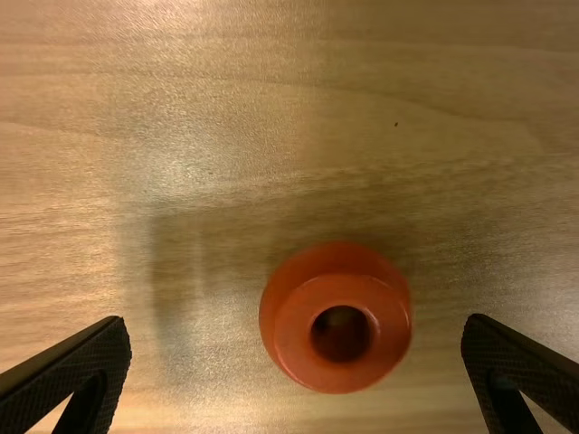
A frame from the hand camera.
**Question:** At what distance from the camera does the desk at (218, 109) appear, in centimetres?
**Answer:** I'd say 9.6cm.

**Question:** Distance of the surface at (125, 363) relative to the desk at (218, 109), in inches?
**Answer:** It's about 2.6in.

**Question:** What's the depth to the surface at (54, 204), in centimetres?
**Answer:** I'd say 10.1cm.

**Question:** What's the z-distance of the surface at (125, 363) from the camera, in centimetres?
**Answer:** It's 8.0cm away.

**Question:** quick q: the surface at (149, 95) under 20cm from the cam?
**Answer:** Yes

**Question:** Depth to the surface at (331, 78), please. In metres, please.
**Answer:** I'd estimate 0.095m.

